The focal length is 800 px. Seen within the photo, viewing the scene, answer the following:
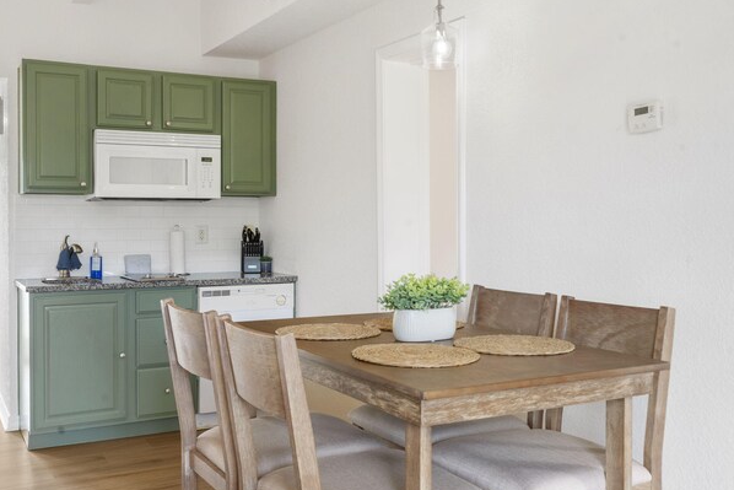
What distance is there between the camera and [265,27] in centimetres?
444

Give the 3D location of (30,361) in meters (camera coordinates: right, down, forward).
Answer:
(-1.79, 0.62, 4.26)

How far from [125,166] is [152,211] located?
0.50 meters

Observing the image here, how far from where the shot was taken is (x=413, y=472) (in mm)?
1743

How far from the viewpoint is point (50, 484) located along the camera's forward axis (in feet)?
12.3

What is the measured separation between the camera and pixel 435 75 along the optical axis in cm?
483

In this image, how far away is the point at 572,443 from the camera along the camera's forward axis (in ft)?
7.42

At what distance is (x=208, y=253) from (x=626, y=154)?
3.30 metres

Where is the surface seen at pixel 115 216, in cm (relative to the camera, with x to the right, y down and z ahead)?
(-157, -18, 500)

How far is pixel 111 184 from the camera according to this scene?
461cm

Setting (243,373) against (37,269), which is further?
(37,269)

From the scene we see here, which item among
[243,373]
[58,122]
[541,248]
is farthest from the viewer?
[58,122]

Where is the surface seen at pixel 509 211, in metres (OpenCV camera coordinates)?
(0.56, -0.13, 3.11)

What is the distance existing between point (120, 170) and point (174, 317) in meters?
2.49

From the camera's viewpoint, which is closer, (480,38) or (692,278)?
(692,278)

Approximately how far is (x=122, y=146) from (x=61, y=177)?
1.23ft

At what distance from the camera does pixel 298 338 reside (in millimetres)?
2422

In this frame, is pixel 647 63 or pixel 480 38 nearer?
pixel 647 63

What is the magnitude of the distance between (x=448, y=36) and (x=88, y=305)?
104 inches

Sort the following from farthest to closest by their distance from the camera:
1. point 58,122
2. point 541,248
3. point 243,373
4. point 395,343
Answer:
point 58,122, point 541,248, point 395,343, point 243,373

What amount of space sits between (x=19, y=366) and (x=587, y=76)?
3.59 m

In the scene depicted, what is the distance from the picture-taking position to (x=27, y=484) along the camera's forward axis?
3.74m

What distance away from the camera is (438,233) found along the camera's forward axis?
496 cm
